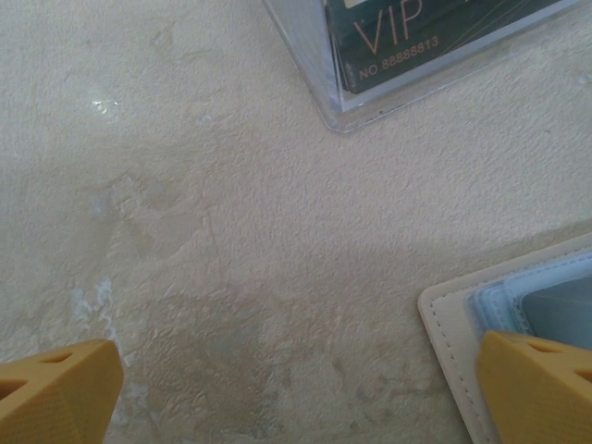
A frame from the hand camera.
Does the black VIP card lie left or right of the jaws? right
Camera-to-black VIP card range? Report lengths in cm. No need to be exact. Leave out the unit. 10
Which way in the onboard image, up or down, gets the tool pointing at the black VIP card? up
